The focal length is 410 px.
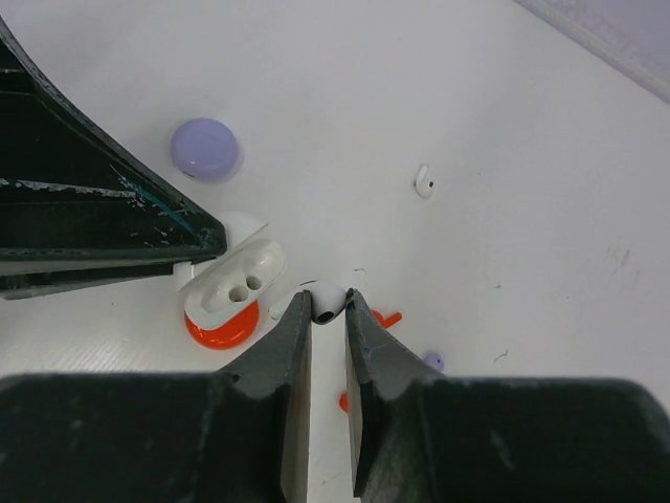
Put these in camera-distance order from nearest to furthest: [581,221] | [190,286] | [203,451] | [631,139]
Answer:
[203,451] < [190,286] < [581,221] < [631,139]

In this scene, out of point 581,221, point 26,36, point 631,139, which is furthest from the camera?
point 631,139

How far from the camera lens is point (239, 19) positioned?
14.49 inches

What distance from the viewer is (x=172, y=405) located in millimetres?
33

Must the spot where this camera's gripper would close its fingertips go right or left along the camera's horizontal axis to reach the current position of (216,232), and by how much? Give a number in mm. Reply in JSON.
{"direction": "left", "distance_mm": 42}

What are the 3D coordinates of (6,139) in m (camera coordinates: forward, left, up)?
(0.122, 0.099, 0.034)

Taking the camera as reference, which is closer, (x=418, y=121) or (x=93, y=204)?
(x=93, y=204)

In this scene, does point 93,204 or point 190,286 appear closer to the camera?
point 93,204

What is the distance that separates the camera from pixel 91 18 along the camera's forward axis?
33.2 cm

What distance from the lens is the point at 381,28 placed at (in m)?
0.41

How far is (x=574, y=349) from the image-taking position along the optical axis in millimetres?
351

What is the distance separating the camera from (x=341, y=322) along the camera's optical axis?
30.7cm

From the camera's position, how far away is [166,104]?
32.5 cm

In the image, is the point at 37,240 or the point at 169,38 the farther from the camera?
the point at 169,38

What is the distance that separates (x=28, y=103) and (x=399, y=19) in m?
0.38

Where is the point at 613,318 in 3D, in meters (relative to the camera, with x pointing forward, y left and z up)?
(0.371, -0.256, -0.060)

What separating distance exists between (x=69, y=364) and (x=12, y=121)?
0.18m

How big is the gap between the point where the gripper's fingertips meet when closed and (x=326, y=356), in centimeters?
15.9

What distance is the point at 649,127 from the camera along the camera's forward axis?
0.46 m

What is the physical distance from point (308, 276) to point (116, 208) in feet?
0.61

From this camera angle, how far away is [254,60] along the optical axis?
0.36 meters

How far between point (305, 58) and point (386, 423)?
38.1 cm

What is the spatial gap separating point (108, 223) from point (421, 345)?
0.25 metres

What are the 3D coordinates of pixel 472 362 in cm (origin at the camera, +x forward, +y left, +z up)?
(32.4, -11.0, -8.7)

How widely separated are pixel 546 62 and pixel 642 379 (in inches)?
13.44

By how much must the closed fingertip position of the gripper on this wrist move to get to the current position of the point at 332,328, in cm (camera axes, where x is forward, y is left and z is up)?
(15.5, 0.0, -3.9)

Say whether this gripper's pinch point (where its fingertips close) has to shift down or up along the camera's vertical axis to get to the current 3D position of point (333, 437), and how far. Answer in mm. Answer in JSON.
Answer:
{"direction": "down", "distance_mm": 111}
